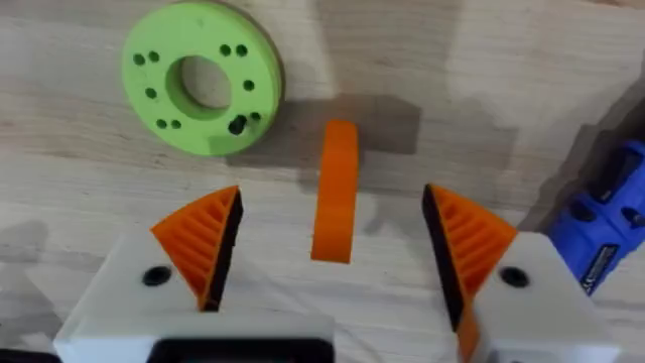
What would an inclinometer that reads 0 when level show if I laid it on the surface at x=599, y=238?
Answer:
Approximately 19°.
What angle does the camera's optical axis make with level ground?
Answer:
Approximately 58°.
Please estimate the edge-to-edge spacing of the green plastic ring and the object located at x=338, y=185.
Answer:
Approximately 30mm.
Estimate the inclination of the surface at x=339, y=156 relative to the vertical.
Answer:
Approximately 15°.
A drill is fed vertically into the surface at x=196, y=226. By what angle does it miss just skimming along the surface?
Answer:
Approximately 2°.
